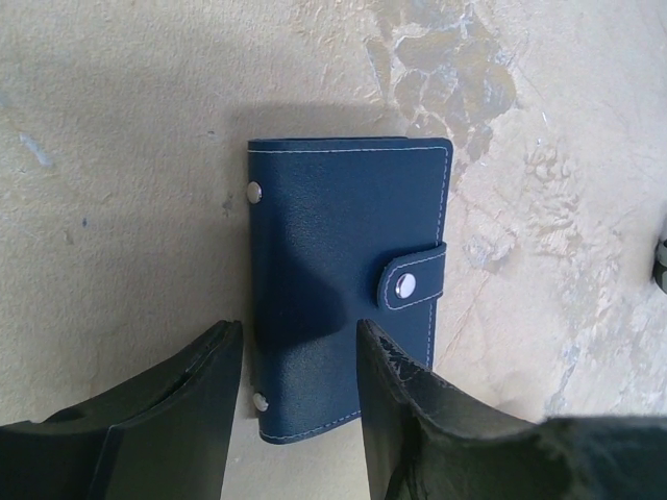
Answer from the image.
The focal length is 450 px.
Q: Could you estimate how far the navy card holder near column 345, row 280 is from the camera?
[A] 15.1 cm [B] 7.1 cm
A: [A]
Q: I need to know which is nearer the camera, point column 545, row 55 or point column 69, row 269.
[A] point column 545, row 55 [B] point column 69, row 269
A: [B]
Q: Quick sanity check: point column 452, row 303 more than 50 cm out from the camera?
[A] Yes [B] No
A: [B]
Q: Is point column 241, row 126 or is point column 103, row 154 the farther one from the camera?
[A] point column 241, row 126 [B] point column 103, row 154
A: [A]
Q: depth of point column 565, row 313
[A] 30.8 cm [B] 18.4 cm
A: [A]
